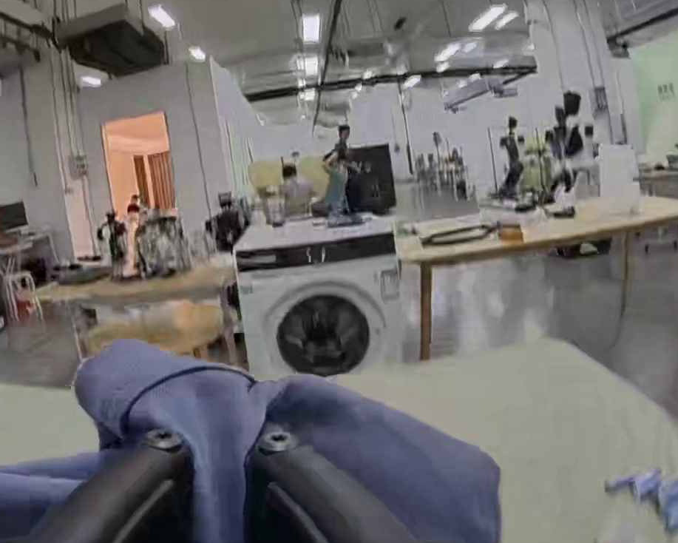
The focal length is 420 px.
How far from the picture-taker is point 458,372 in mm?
1038

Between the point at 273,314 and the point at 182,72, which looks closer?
the point at 273,314

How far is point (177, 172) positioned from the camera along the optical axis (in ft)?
19.901

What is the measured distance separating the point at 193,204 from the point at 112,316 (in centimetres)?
439.5

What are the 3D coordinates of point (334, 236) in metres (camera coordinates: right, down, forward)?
(-0.014, -0.125, 1.524)

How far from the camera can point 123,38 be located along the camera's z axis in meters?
4.457

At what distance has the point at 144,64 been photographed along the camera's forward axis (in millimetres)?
5531

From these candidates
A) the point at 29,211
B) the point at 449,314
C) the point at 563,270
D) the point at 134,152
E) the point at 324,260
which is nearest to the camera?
the point at 324,260

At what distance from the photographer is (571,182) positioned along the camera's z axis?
12.819 ft

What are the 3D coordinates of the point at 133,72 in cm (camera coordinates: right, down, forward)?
(-316.3, -322.4, 563.0)

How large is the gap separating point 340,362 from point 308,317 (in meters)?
0.232

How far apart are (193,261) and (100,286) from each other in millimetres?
422

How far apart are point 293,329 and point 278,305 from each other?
12.3 cm

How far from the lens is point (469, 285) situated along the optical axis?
12.726ft

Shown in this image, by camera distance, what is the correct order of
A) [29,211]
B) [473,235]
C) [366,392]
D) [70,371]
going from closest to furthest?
[366,392], [473,235], [70,371], [29,211]

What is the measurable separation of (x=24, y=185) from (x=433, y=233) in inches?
244.25

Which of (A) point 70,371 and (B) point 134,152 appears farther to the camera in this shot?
(B) point 134,152

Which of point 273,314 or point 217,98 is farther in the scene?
point 217,98

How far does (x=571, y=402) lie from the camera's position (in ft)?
2.692

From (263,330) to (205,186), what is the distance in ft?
16.856

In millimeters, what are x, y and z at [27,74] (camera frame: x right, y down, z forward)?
(-4691, -3097, 4746)

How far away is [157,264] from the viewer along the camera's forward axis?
165.0 centimetres

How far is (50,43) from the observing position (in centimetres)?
468.0
